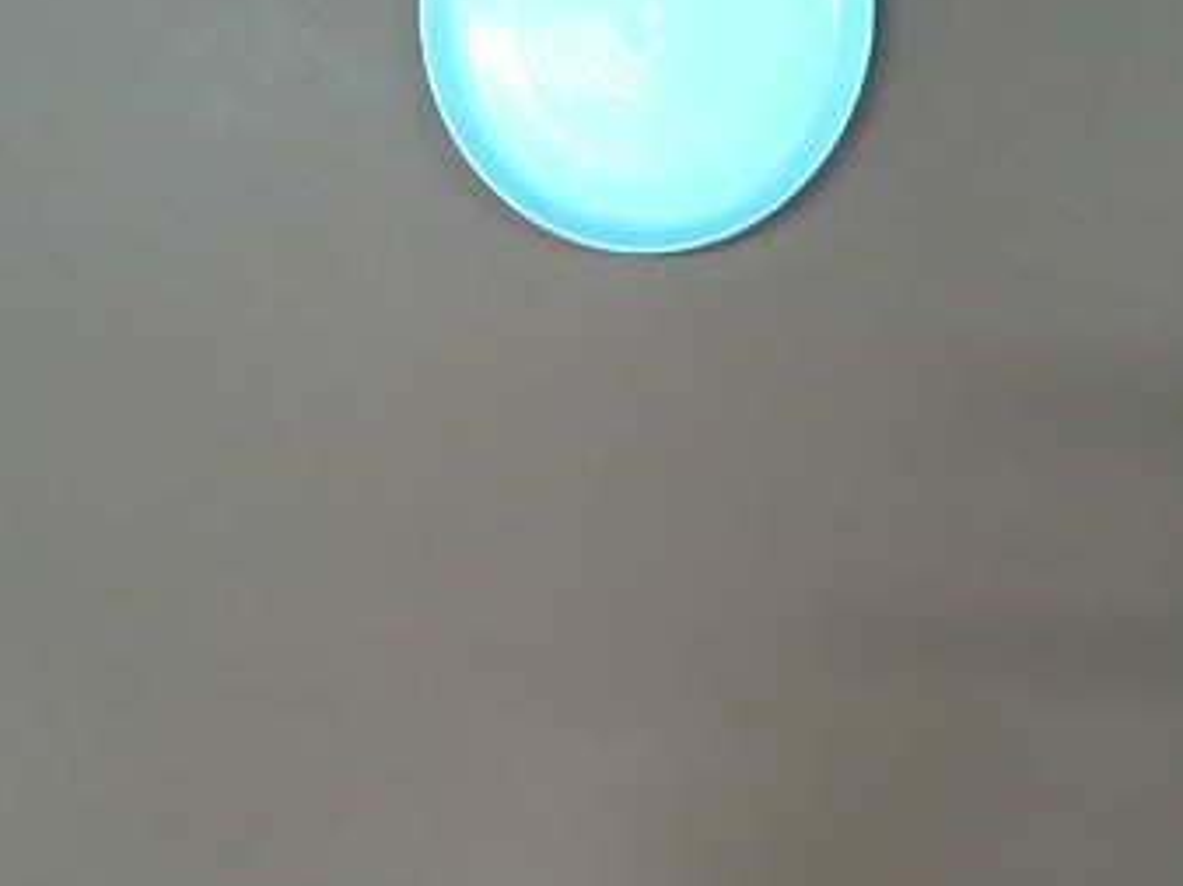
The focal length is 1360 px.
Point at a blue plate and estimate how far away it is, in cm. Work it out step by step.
Position in the image: (645, 8)
Opposite edges: (421, 7), (873, 7)
Size in pixels = 873 - 421 = 452 px
Real size ≈ 18.4 cm
Depth = focal length × real size / size in pixels = 1360 × 18.4 / 452 = 55.4 cm
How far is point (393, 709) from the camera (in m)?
0.66
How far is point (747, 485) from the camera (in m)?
0.62
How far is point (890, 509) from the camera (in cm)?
61.7
